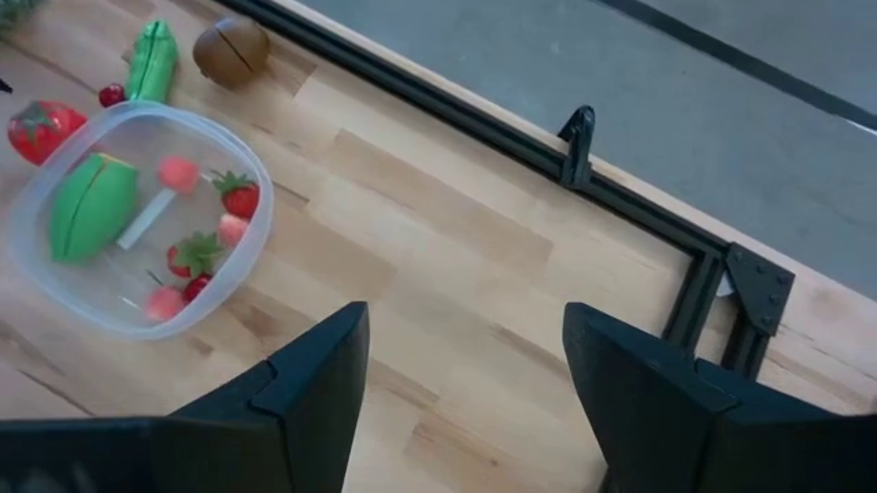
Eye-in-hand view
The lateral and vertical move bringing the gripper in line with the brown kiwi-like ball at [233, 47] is 7.3 in to the left and 3.3 in up.
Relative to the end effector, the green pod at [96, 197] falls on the left.
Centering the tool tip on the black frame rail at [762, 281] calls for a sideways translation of 10.3 in to the right.
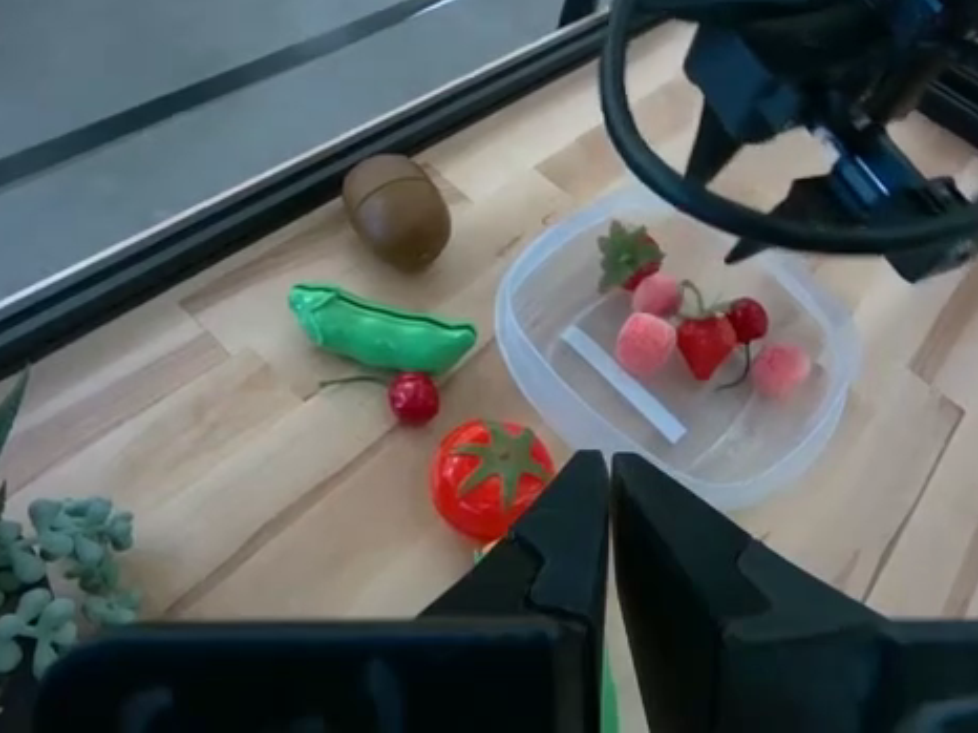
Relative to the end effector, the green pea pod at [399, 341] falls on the left.
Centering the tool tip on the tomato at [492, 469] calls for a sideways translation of 1.3 in to the left.
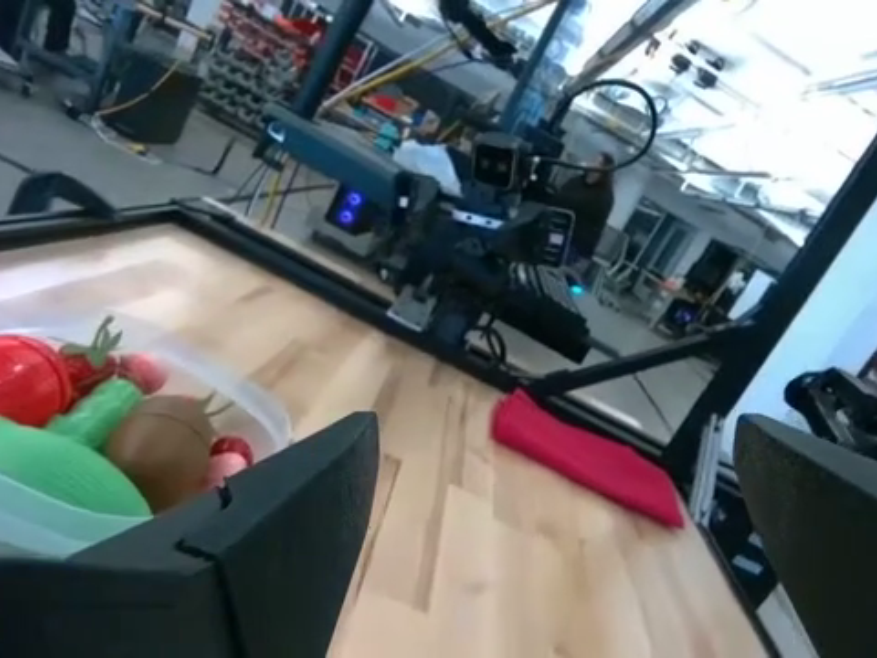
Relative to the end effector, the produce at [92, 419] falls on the left.
